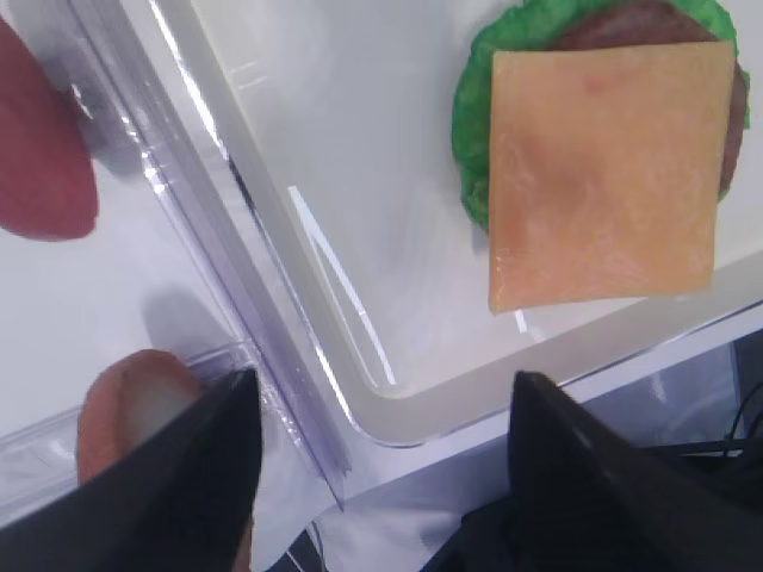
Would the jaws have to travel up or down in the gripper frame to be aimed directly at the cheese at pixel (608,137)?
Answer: up
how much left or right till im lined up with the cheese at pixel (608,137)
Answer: right by 7.6 cm
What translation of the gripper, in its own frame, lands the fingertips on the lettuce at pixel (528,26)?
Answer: right by 5.2 cm, up by 7.1 cm, forward by 12.0 cm
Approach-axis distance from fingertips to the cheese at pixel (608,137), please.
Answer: 9.6 cm
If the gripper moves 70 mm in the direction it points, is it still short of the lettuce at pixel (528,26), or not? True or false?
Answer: true
